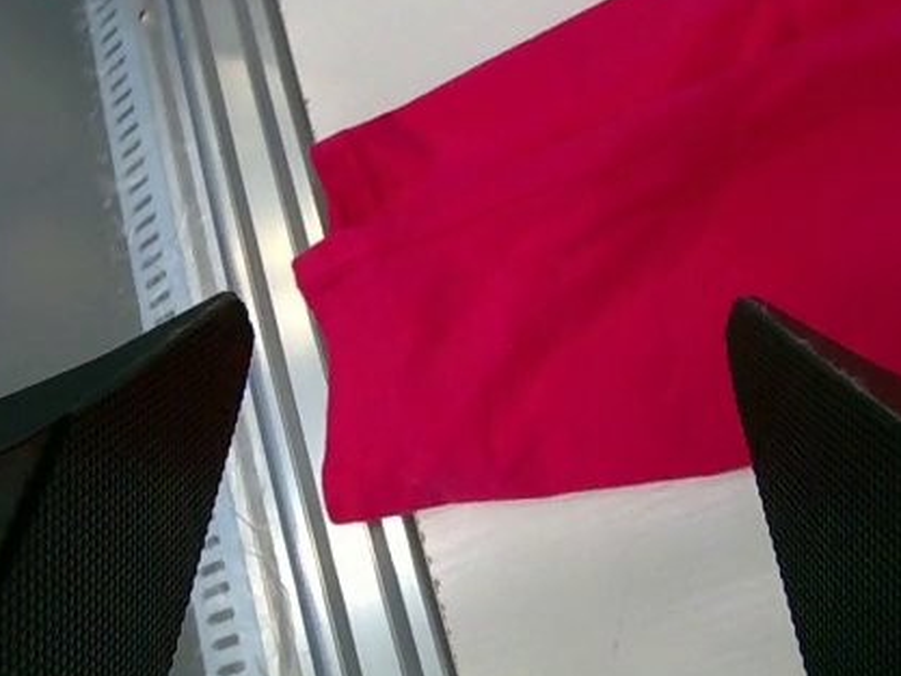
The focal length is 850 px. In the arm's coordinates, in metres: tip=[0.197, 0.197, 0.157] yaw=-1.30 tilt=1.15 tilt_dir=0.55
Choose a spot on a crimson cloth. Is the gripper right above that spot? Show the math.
Crimson cloth: at (891, 117)
Spot straight below the gripper: (715, 348)
Gap right in the picture ≈ 0.057 m
Gap up in the picture ≈ 0.065 m
Picture right, in the arm's axes = (cos(yaw), sin(yaw)) = (cos(-1.30), sin(-1.30)) = (0.267, -0.964)
Picture up, in the arm's axes = (-sin(yaw), cos(yaw)) = (0.964, 0.267)
Move = gap right · picture right + gap up · picture up = 0.057 · (0.267, -0.964) + 0.065 · (0.964, 0.267) = (0.078, -0.038) m
Target = tip + move = (0.197, 0.197) + (0.078, -0.038) = (0.275, 0.159) m
Length of the move = √(0.078² + (-0.038)²) = 0.087 m
Lined up (within 0.02 m)? 0.087 ≥ 0.02, so no
